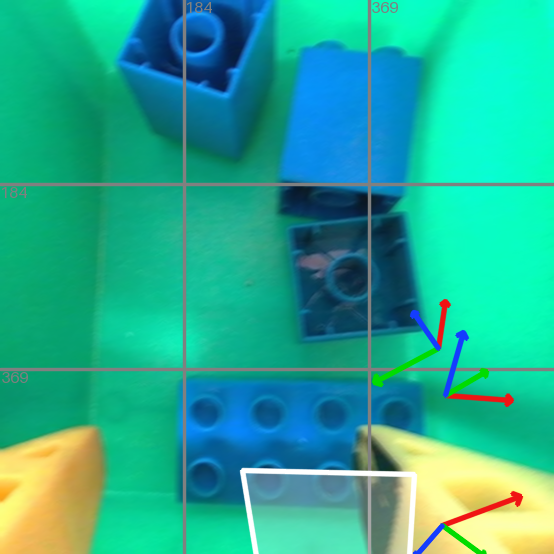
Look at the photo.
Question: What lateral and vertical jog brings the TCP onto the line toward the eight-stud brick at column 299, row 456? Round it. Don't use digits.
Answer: Two centimetres right and three centimetres down.

